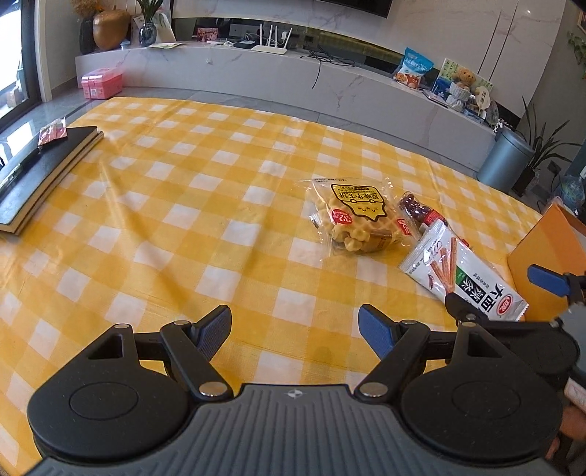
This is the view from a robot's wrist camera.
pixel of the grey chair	not in the image
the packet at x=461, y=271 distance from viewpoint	22.6 centimeters
